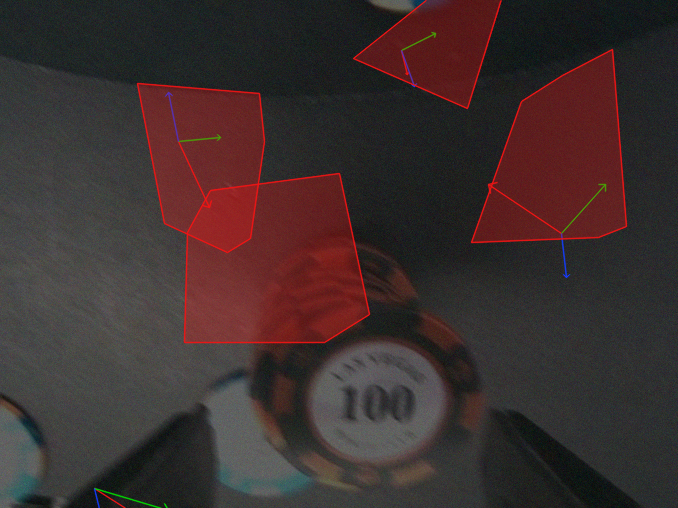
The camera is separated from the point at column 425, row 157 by 133mm.
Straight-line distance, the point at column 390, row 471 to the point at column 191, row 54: 99mm.
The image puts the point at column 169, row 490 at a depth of 75mm.
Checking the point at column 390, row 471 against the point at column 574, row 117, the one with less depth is the point at column 390, row 471.
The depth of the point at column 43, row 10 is 120mm.
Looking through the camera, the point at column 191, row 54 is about 123mm away.
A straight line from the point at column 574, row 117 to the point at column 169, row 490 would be 117mm long.
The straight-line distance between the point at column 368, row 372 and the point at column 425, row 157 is 58mm.
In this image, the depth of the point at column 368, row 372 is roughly 100mm.
